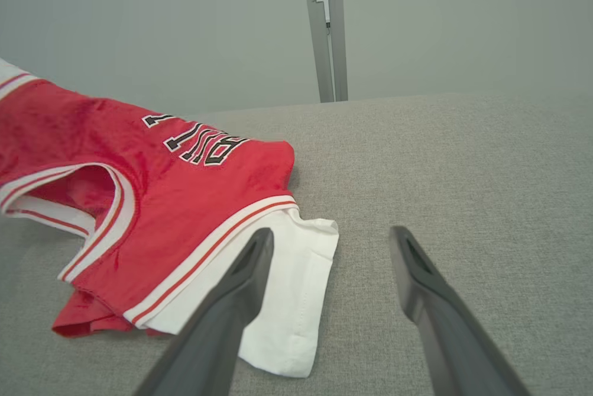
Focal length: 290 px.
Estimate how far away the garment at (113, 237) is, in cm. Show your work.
Real size: about 21.6 cm
Endpoints: (80, 335), (156, 113)
Apparent size = sqrt((156 - 80)^2 + (335 - 113)^2) = 235 px
Depth = focal length * real size / apparent size = 290 * 21.6 / 235 = 26.7 cm
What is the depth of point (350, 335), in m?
0.199
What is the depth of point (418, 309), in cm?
8.3
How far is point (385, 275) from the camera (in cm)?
22.4
